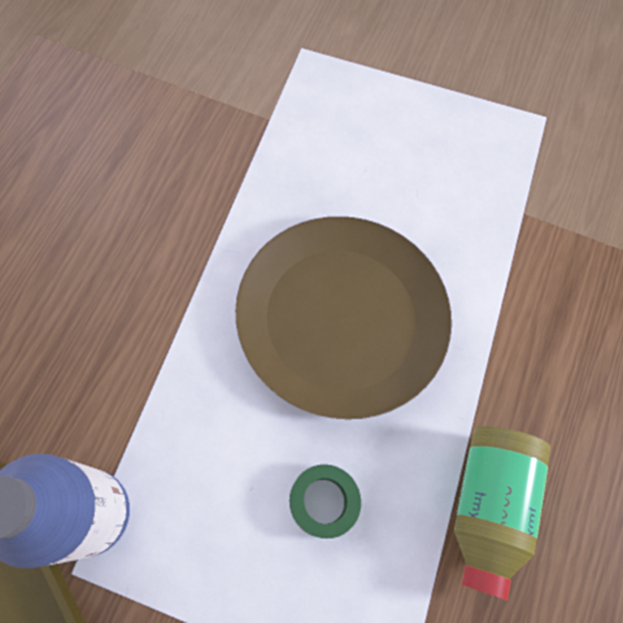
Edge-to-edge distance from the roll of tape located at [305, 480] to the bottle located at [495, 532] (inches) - 3 inches
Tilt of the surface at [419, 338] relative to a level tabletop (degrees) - 25 deg
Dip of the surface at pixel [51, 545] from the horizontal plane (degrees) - 61 deg
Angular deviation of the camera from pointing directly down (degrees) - 21 deg
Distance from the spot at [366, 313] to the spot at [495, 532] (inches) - 8 inches
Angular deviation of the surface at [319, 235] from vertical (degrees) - 60 deg
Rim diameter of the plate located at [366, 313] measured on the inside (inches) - 7 inches
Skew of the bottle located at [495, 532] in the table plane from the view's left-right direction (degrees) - 74 deg
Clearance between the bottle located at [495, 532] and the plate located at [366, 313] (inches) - 2 inches
